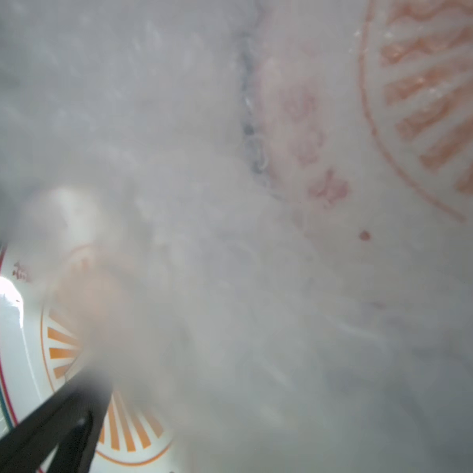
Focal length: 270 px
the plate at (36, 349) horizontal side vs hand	Left.
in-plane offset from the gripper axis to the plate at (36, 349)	0.13 meters to the left; 0.05 meters down.
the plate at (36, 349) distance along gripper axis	0.05 meters.
